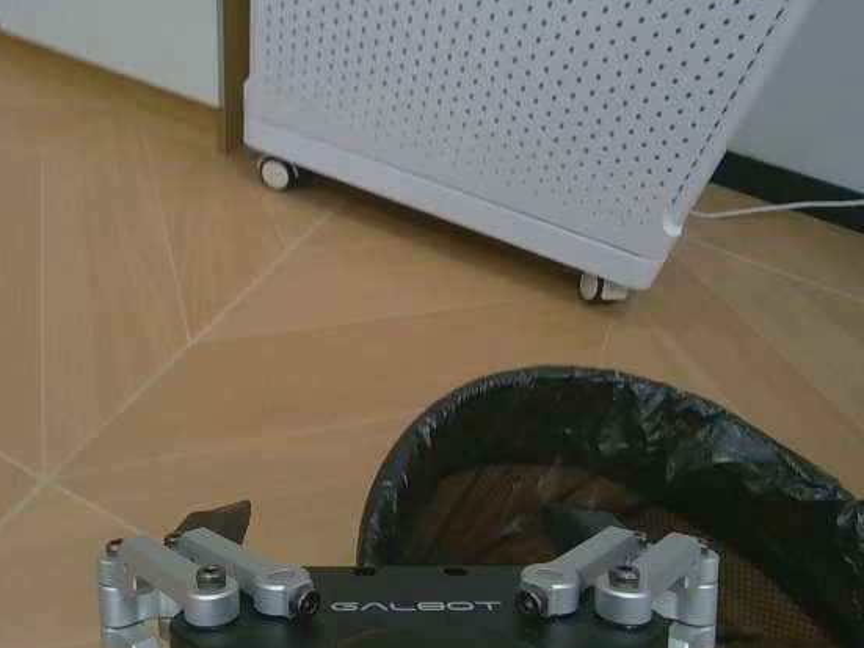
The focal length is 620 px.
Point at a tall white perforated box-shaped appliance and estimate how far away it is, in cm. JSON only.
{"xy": [559, 120], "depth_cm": 64.2}
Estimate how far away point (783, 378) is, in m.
0.750
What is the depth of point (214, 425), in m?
0.565
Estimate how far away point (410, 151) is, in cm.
73.4
